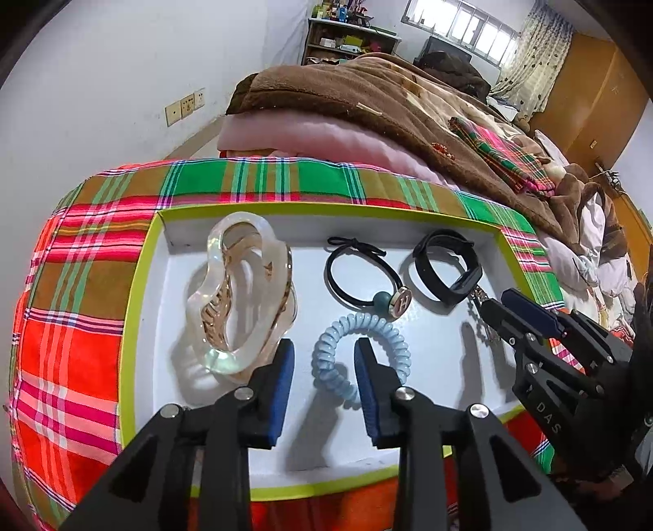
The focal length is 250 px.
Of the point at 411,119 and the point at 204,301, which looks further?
the point at 411,119

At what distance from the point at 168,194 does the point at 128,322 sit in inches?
5.00

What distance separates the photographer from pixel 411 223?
0.175 meters

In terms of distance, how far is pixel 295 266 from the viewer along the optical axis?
0.162m

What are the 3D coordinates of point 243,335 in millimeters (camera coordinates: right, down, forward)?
(-44, 31, 134)

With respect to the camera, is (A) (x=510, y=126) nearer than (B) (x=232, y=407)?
No

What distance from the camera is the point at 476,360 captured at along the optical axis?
0.499ft

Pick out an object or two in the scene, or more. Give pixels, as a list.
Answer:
- pale blue spiral hair tie (327, 351)

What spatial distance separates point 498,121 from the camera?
102.0 centimetres

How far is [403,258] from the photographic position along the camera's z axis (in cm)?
18.3

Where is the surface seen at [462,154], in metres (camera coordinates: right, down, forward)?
(0.297, -0.269, 0.424)

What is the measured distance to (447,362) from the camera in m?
0.148

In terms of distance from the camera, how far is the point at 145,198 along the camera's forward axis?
0.166m

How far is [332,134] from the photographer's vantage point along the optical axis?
308 mm

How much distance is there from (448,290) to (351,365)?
0.273 feet

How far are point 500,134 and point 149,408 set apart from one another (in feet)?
3.908

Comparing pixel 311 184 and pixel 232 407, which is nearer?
pixel 232 407

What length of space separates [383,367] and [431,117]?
0.648 metres
